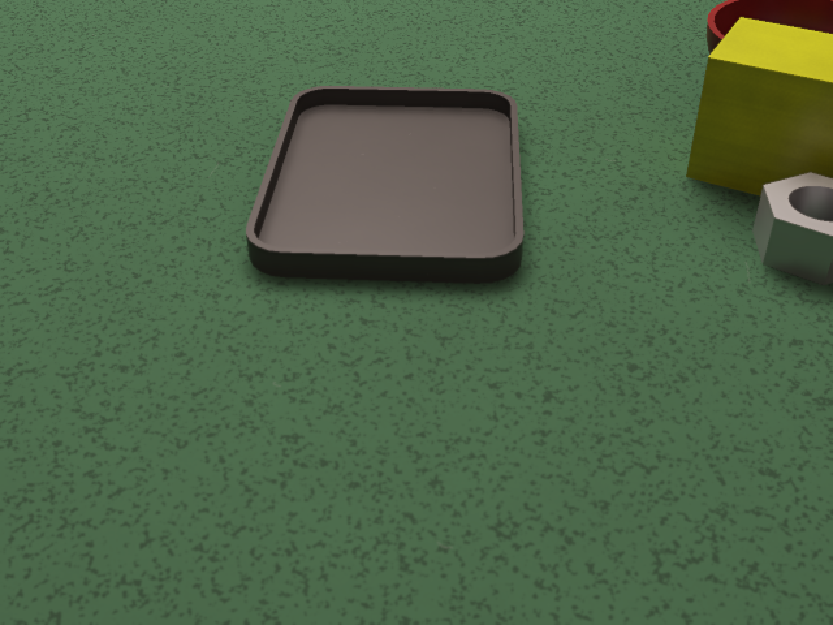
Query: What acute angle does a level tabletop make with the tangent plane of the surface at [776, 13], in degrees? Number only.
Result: 75
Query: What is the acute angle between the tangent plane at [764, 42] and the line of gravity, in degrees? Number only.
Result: 90
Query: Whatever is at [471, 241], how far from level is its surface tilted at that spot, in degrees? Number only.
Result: 0
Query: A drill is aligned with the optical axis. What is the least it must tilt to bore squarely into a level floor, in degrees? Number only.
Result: 52
